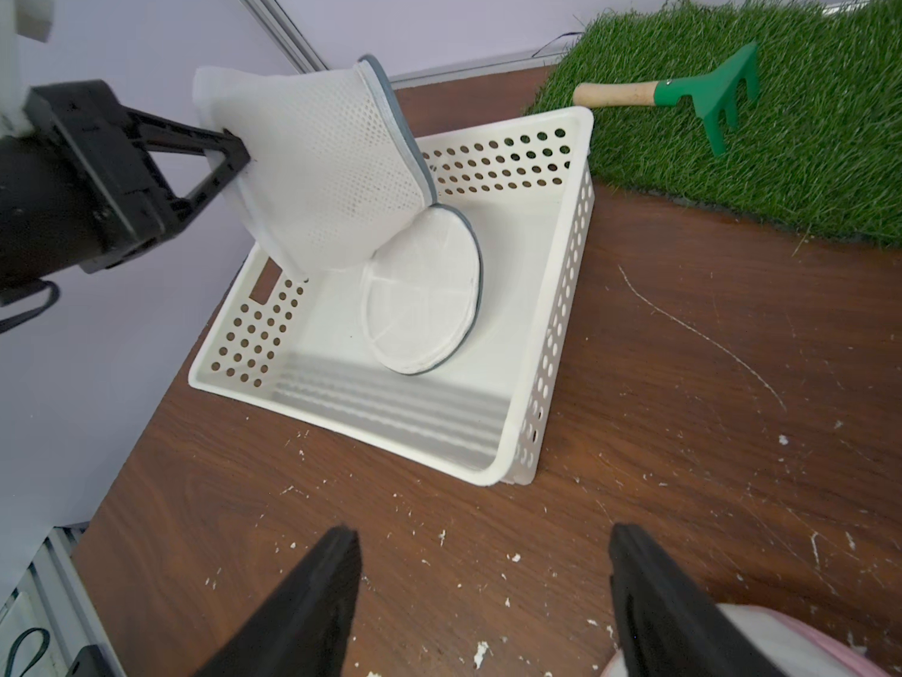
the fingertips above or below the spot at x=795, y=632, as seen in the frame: above
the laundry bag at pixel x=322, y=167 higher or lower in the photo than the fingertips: higher
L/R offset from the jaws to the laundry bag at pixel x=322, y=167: left 114 millimetres
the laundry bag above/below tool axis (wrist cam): up 51 millimetres
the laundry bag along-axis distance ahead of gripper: 260 millimetres
